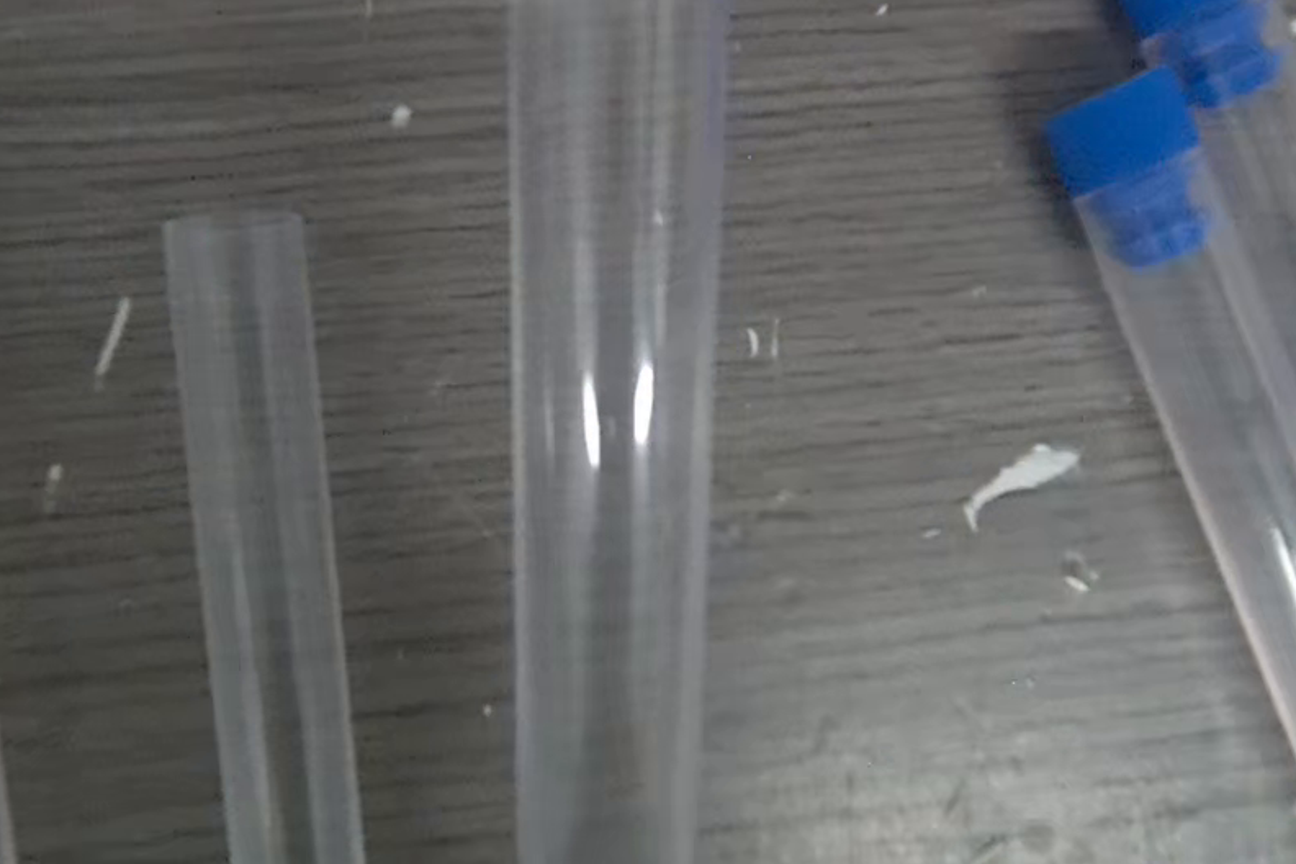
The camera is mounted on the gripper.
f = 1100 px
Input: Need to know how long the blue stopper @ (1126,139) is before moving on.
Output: The longest side of the blue stopper @ (1126,139) is approximately 20mm.
